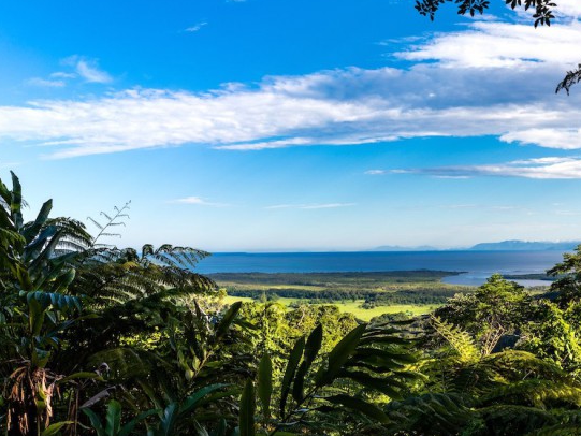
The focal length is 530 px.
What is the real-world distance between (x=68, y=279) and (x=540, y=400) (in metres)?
4.38

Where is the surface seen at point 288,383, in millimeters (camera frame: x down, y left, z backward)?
(558, 8, -1782)

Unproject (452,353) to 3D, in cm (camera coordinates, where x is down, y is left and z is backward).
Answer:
(137, -163, -537)

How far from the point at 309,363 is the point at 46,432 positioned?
92 centimetres

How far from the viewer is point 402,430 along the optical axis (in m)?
3.75

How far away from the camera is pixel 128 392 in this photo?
2.17 m

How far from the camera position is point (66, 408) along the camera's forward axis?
7.76ft

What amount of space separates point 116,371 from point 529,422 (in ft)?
11.0

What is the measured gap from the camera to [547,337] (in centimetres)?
627

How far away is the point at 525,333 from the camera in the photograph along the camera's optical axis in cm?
1352

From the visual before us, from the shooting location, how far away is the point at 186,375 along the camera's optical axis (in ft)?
7.83

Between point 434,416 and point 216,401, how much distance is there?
1.58m

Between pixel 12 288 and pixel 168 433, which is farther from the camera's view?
pixel 12 288

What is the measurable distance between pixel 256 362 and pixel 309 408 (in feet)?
3.25

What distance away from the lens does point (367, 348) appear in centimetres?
193

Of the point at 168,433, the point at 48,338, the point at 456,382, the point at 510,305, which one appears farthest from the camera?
the point at 510,305

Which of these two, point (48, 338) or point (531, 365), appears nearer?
point (48, 338)

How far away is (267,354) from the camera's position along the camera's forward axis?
1.79 m

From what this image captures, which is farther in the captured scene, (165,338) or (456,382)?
(456,382)

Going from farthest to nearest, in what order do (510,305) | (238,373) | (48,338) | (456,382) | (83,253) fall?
(510,305)
(456,382)
(83,253)
(238,373)
(48,338)

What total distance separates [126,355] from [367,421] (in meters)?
1.13

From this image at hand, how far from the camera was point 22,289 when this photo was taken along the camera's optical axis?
2.11 m

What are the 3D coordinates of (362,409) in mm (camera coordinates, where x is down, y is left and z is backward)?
(646, -242, -1787)
